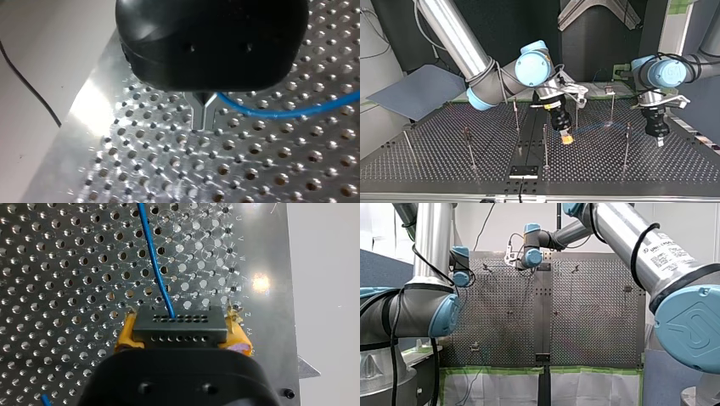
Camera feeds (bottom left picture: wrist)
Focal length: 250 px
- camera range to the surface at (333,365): 12.2 inches
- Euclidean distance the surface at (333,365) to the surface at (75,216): 13.3 inches
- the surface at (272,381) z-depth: 11.9 inches
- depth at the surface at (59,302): 10.9 inches
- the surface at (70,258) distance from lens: 10.6 inches
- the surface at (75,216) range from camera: 10.4 inches
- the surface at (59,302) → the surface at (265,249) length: 9.1 inches
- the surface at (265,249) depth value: 10.9 inches
